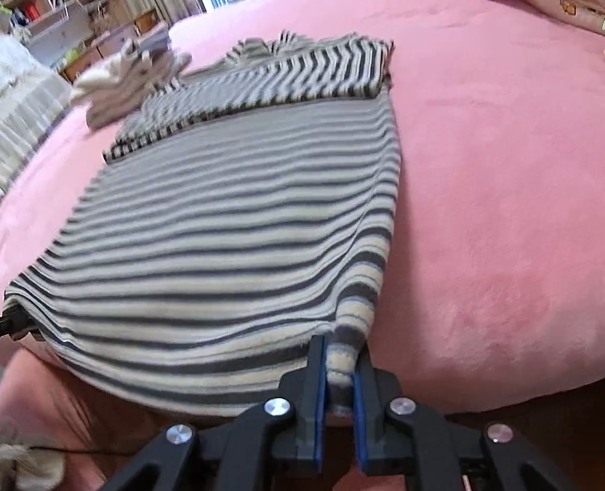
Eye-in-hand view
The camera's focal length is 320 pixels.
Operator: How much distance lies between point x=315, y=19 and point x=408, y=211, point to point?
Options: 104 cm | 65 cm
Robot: 65 cm
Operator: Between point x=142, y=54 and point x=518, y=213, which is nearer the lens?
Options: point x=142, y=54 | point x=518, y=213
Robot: point x=518, y=213
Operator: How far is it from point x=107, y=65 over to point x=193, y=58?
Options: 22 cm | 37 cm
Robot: 22 cm
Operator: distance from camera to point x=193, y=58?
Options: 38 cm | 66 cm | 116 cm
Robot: 66 cm
